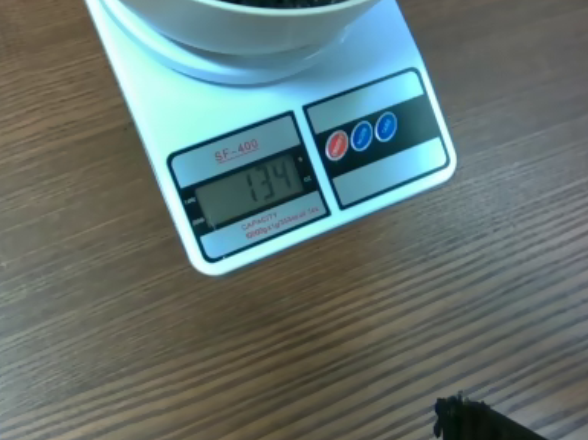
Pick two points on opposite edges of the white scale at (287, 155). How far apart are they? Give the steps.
Actual size ≈ 14.9 cm
Opposite edges: (138, 128), (403, 22)
Size in pixels = sqrt((403 - 138)^2 + (128 - 22)^2) = 285 px
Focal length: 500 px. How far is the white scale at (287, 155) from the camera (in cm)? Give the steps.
Distance from the camera = focal length * actual size / size in pixels = 500 * 14.9 / 285 = 26.1 cm
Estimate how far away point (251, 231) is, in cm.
24.1
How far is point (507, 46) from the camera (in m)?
0.292
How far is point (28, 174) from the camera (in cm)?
24.6
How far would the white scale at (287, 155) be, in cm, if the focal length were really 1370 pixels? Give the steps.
Distance from the camera = focal length * actual size / size in pixels = 1370 * 14.9 / 285 = 71.6 cm
